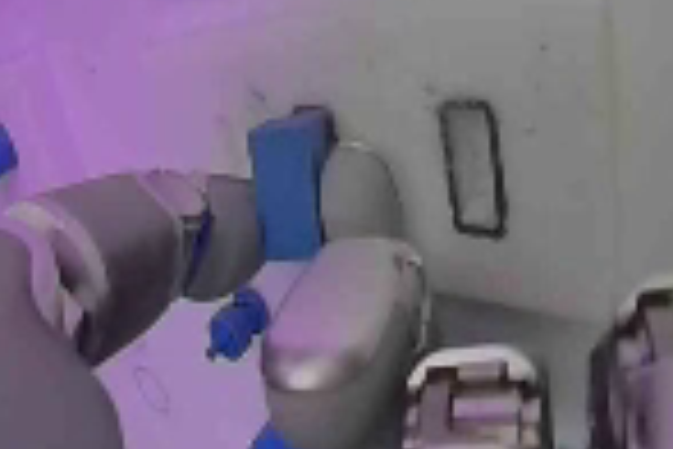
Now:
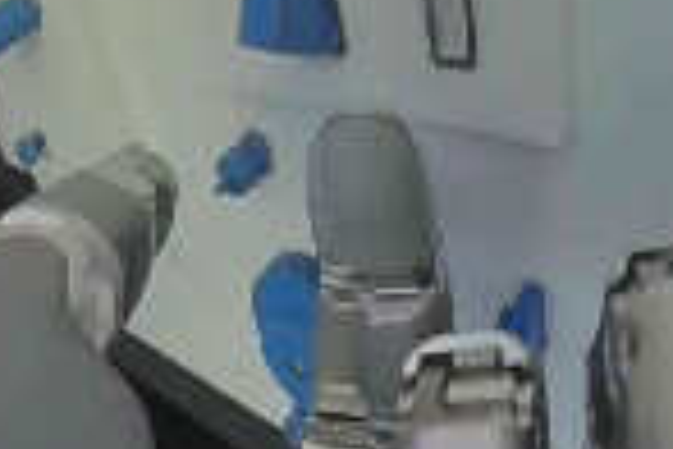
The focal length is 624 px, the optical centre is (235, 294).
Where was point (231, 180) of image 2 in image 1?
[224, 342]
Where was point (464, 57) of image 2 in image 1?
[492, 223]
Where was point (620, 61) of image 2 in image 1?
[669, 224]
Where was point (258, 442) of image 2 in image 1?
out of view
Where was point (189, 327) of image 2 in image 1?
out of view
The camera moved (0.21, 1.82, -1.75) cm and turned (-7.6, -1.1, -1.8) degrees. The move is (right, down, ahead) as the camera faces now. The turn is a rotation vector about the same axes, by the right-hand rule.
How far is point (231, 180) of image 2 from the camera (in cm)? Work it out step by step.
Match in image 1: (224, 342)
Lens distortion: too large to triangulate
Depth ≈ 21.3 cm
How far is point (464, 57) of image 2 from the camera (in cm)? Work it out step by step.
Match in image 1: (492, 223)
Lens distortion: too large to triangulate
Depth ≈ 13.3 cm
